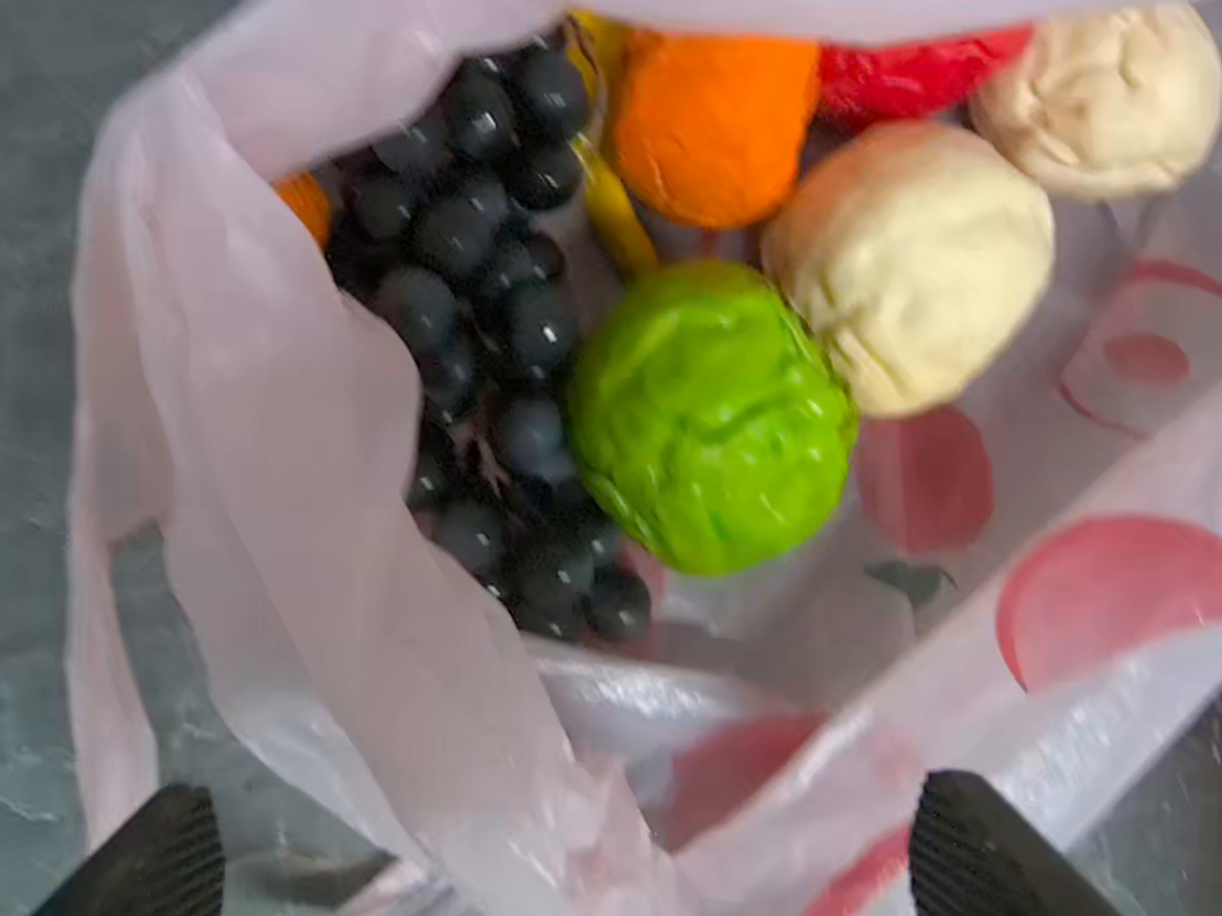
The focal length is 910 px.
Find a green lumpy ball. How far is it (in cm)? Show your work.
Location: (711, 403)
Opposite edges: (614, 312), (810, 536)
Size in the image = sqrt((810 - 614)^2 + (536 - 312)^2) = 298 px
Real size ≈ 6.7 cm
Distance from the camera = focal length * real size / size in the image = 910 * 6.7 / 298 = 20.5 cm
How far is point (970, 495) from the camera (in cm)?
27.0
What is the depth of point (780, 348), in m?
0.207
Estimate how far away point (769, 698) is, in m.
0.233
